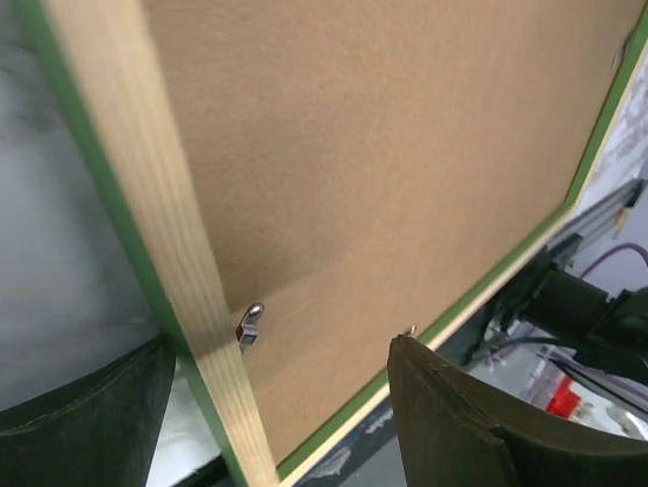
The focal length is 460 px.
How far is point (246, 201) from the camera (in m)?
0.135
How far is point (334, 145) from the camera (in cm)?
15.0
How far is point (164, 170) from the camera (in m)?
0.100
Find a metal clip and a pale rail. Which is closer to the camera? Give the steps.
Metal clip: at (249, 325), depth ≈ 16.4 cm
Pale rail: at (175, 297), depth ≈ 12.1 cm
Comparison: 12.1 < 16.4
Closer to the camera: pale rail
